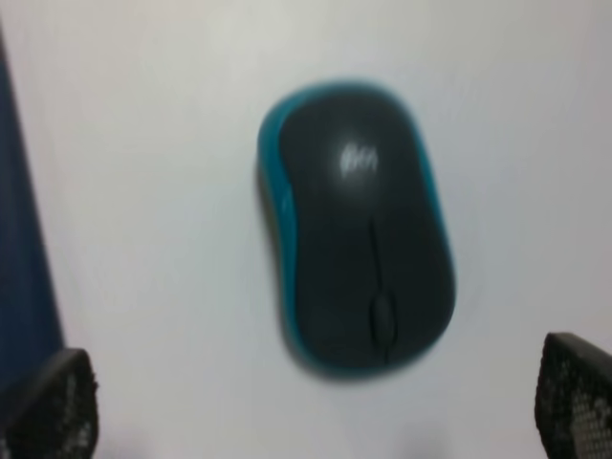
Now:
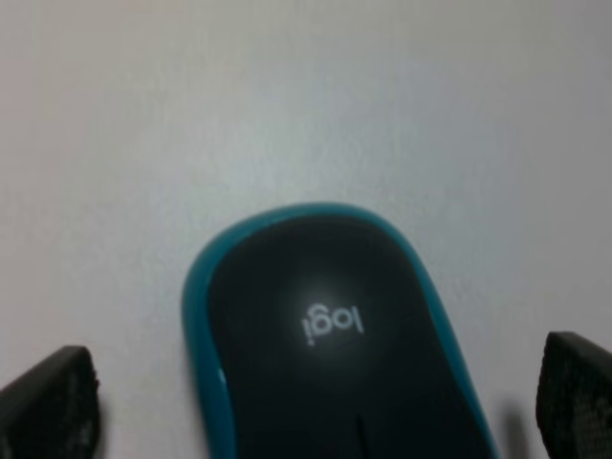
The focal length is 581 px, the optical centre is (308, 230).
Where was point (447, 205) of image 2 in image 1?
[445, 99]
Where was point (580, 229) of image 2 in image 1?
[541, 124]
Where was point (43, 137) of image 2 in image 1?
[155, 28]
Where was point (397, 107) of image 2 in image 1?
[417, 20]
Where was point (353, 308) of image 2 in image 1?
[373, 163]
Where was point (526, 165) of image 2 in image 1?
[509, 72]
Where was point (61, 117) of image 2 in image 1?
[167, 13]
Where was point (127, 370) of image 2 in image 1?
[217, 199]
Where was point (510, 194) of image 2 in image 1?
[493, 94]
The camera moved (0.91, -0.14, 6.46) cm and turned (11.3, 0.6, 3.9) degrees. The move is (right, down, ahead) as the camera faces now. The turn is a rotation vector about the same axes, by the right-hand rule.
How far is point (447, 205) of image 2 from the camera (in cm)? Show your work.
Same point in image 1: (445, 99)
Lens distortion: small
Without the rotation = (445, 99) rotated by (-11.3, -0.6, -3.9) degrees = (430, 207)
Disparity in x = 430 - 447 = -17 px
Pixels from centre = 430 - 308 = 122 px
Depth = (focal length * move right - pixels from centre * move ahead) / disparity = (581 * 0.91 - 122 * 6.46) / (-17) = (528.71 - 788.12) / (-17) = -259.41 / (-17) = 15.3 cm
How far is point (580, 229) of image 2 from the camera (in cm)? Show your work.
Same point in image 1: (541, 124)
Lens distortion: small
Without the rotation = (541, 124) rotated by (-11.3, -0.6, -3.9) degrees = (526, 225)
Disparity in x = 526 - 580 = -54 px
Pixels from centre = 526 - 308 = 218 px
Depth = (focal length * move right - pixels from centre * move ahead) / disparity = (581 * 0.91 - 218 * 6.46) / (-54) = (528.71 - 1408.28) / (-54) = -879.57 / (-54) = 16.3 cm
